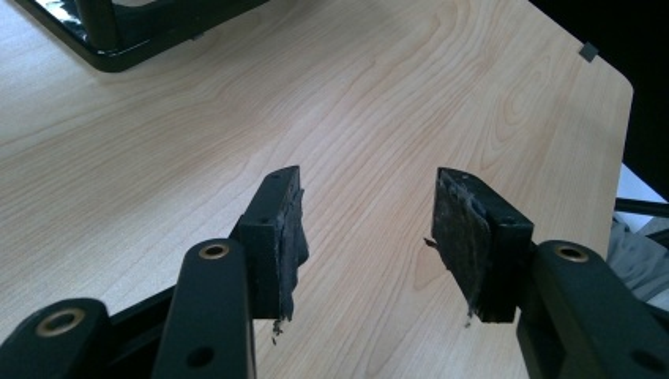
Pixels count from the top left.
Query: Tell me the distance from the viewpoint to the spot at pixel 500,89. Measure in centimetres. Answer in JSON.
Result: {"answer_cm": 35.0}
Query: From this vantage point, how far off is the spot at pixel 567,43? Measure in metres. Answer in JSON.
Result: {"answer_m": 0.461}
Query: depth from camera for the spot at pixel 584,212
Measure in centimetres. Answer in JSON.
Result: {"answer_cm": 30.1}
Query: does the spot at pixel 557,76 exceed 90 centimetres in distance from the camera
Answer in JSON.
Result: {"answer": false}
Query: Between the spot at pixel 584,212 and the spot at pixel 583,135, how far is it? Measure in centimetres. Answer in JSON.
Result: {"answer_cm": 10.8}
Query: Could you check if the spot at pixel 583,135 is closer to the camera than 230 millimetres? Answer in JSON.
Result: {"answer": false}
